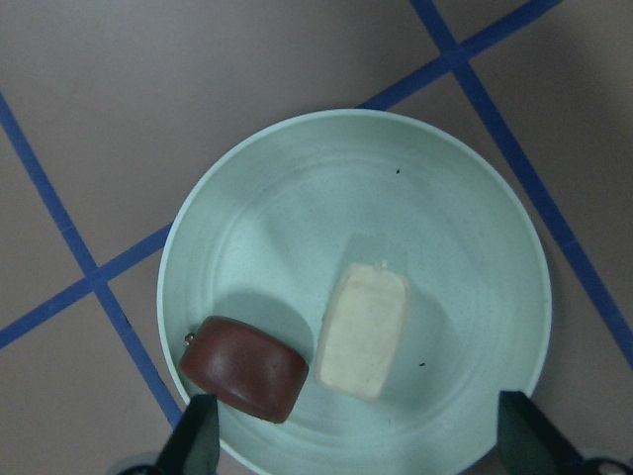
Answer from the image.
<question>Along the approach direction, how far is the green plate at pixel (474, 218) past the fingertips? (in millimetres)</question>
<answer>85 millimetres</answer>
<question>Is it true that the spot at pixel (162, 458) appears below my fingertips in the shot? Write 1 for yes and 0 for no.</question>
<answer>1</answer>
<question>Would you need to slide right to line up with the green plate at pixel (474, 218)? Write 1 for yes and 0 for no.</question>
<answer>1</answer>
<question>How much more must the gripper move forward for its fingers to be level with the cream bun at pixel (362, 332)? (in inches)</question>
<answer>2.1 inches</answer>
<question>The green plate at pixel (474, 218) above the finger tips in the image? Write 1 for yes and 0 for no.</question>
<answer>1</answer>
